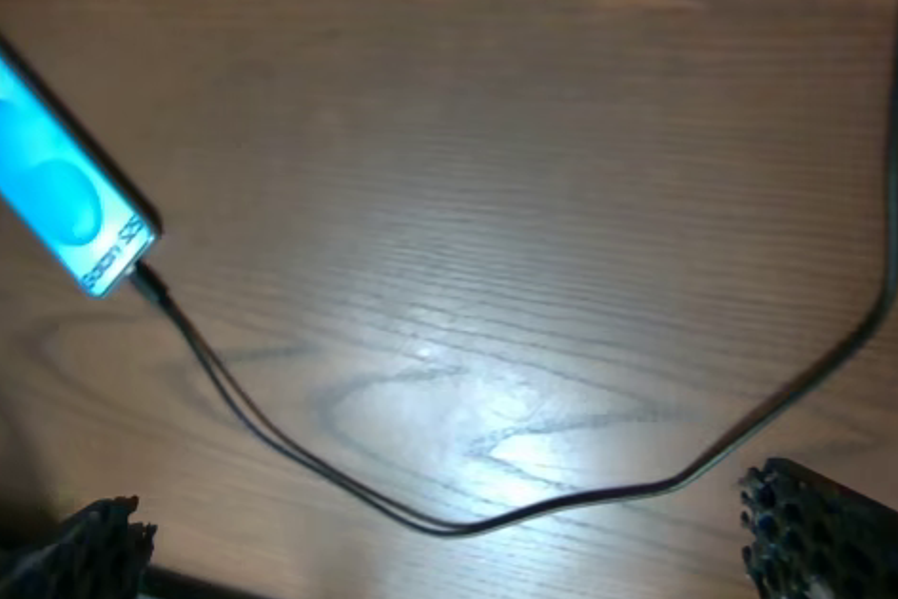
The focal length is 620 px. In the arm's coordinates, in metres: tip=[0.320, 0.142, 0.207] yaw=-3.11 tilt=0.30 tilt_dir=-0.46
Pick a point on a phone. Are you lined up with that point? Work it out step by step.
Phone: pixel (33, 153)
Spot straight below the gripper: (541, 255)
Gap right in the image ≈ -0.283 m
Gap up in the image ≈ 0.046 m
Image right, in the arm's axes = (cos(yaw), sin(yaw)) = (cos(-3.11), sin(-3.11)) = (-1.000, -0.032)
Image up, in the arm's axes = (-sin(yaw), cos(yaw)) = (0.032, -1.000)
Move = gap right × image right + gap up × image up = -0.283 × (-1.000, -0.032) + 0.046 × (0.032, -1.000) = (0.284, -0.037) m
New position = tip + move = (0.320, 0.142) + (0.284, -0.037) = (0.604, 0.105) m
Length of the move = √(0.284² + (-0.037)²) = 0.286 m
Lined up (within 0.02 m)? 0.286 ≥ 0.02, so no
